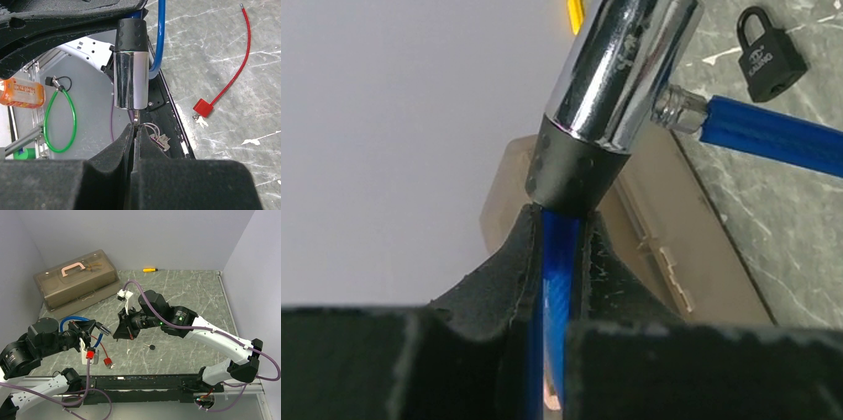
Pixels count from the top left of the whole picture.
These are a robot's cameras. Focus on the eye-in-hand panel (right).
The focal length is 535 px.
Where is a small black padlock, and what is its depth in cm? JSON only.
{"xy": [769, 54], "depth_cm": 48.5}
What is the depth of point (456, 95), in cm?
74.6
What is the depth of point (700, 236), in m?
0.571
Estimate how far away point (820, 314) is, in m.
0.502
